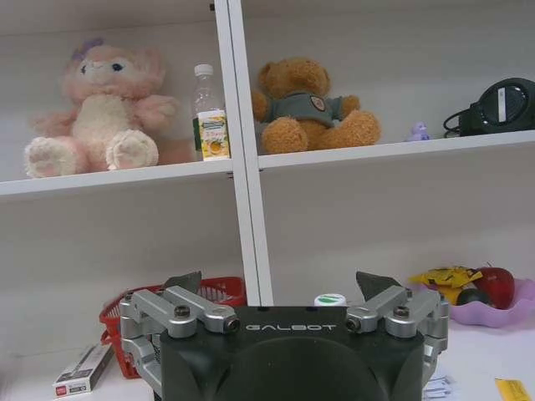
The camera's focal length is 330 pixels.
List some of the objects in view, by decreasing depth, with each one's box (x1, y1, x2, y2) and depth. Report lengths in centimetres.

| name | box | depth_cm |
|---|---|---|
| red plastic basket | [99, 277, 247, 378] | 70.0 |
| yellow packet | [410, 266, 483, 288] | 65.9 |
| red apple | [474, 266, 515, 309] | 64.9 |
| brown teddy bear | [252, 58, 380, 154] | 59.4 |
| small purple figurine | [405, 121, 431, 141] | 58.9 |
| purple bowl | [450, 279, 535, 328] | 58.3 |
| black electronic device | [444, 78, 535, 136] | 56.0 |
| pink plush toy | [25, 39, 176, 177] | 55.8 |
| white box | [53, 344, 113, 398] | 53.9 |
| clear plastic bottle | [191, 63, 230, 160] | 50.6 |
| yellow packet | [197, 109, 230, 160] | 50.6 |

